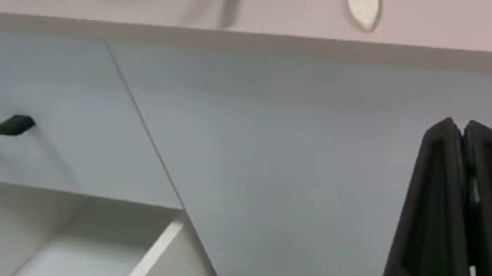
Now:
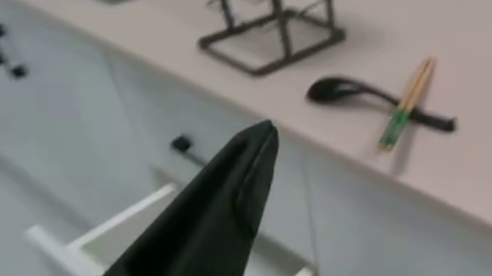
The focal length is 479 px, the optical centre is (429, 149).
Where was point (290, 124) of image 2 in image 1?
[76, 17]
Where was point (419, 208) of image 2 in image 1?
[263, 57]
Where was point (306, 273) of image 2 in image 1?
[175, 226]
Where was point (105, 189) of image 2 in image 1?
out of view
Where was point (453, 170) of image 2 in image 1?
[291, 12]
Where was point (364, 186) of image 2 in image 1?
[193, 59]
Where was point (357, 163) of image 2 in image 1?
[174, 30]
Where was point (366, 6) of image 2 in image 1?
out of view
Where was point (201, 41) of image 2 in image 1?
out of view
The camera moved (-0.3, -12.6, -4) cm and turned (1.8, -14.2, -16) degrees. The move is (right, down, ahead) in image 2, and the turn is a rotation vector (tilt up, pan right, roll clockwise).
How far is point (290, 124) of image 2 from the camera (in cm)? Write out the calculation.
Same point in image 1: (76, 17)
Lens distortion: small
Without the rotation = (76, 17) rotated by (-1.8, 14.2, 16) degrees = (274, -17)
Shift in y = -17 - 124 = -141 px
Pixels from centre = -17 - 149 = -166 px
Depth = (focal length · move down - pixels from centre · move ahead) / shift = (479 · (-12.6) - (-166) · (-4)) / (-141) = (-6035.4 - 664) / (-141) = -6699.4 / (-141) = 47.5 cm
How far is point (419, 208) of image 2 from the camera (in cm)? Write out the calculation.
Same point in image 1: (263, 57)
Lens distortion: small
Without the rotation = (263, 57) rotated by (-1.8, 14.2, 16) degrees = (415, 52)
Shift in y = 52 - 208 = -156 px
Pixels from centre = 52 - 149 = -97 px
Depth = (focal length · move down - pixels from centre · move ahead) / shift = (479 · (-12.6) - (-97) · (-4)) / (-156) = (-6035.4 - 388) / (-156) = -6423.4 / (-156) = 41.2 cm
